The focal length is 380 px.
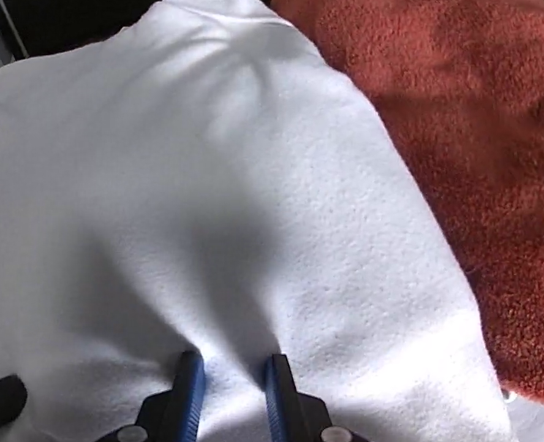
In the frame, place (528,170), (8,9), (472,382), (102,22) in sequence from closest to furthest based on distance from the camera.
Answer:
(472,382)
(528,170)
(8,9)
(102,22)

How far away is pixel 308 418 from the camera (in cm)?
8.0

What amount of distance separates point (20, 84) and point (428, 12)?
214 mm

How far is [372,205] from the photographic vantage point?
0.117 m

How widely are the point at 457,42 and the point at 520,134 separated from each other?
2.20 inches

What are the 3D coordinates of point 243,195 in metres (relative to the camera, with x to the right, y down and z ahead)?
(-0.009, -0.008, 0.116)

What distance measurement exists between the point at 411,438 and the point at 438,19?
18.1 cm

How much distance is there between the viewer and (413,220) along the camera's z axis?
0.116 meters

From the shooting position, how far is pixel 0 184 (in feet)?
0.388

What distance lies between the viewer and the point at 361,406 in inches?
3.70

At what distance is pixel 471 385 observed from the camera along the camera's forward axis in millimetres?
98

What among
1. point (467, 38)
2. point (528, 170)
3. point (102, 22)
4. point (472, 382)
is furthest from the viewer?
point (102, 22)

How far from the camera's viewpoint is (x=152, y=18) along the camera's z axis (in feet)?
0.588

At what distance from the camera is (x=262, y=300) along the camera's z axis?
0.345 ft

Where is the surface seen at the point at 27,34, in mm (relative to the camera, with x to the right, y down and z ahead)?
(-785, -658, 952)

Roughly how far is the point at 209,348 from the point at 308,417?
34mm

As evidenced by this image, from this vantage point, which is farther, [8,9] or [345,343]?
[8,9]

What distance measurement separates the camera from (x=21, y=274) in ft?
0.332

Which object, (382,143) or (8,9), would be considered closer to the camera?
(382,143)

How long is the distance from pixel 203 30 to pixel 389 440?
19.2 centimetres

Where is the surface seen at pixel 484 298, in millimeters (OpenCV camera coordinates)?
(76, 25, 116)

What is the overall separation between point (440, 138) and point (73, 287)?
146 millimetres

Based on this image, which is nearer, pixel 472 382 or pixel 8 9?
pixel 472 382
